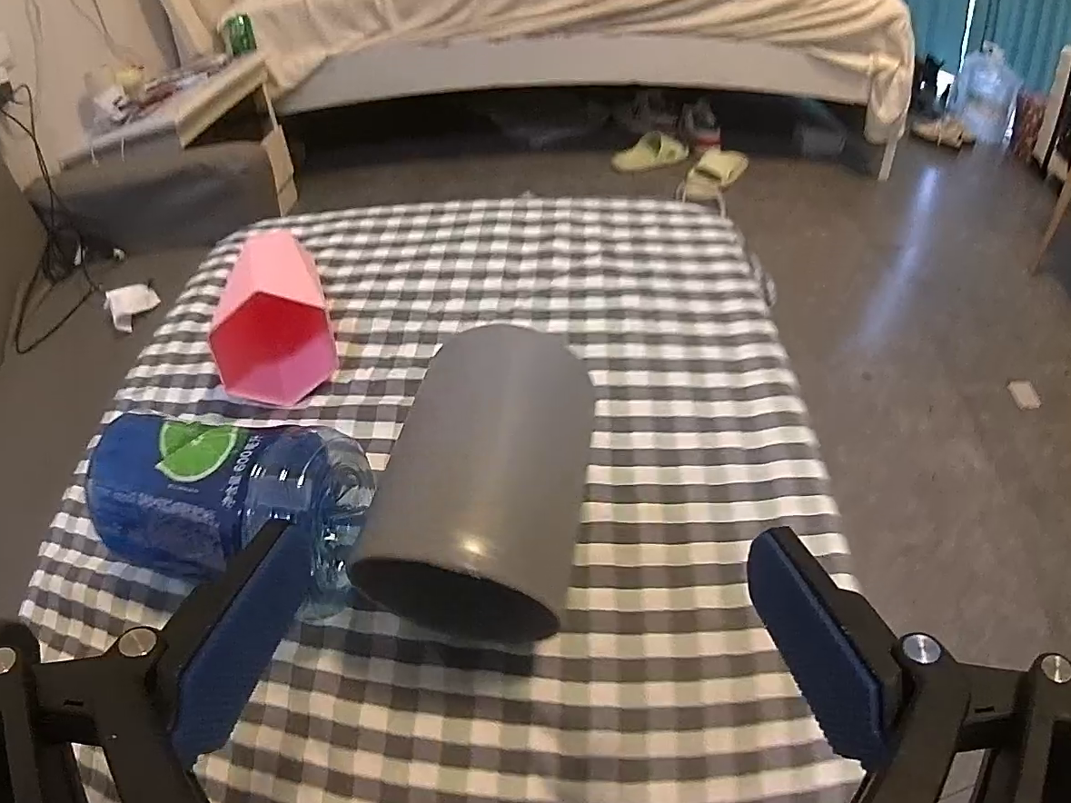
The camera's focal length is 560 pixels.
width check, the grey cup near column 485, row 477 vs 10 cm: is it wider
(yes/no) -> No.
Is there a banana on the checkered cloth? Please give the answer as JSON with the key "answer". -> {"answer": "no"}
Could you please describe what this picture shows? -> A gripper is held over a table with a checkered cloth, on which lie a pink cup-like container, a plastic bottle with a blue label and a grey cylinder, with a bed in the background.
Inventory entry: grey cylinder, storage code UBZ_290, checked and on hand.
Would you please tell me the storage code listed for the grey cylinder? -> The storage code listed is UBZ_290.
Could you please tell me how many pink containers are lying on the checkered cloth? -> Just one.
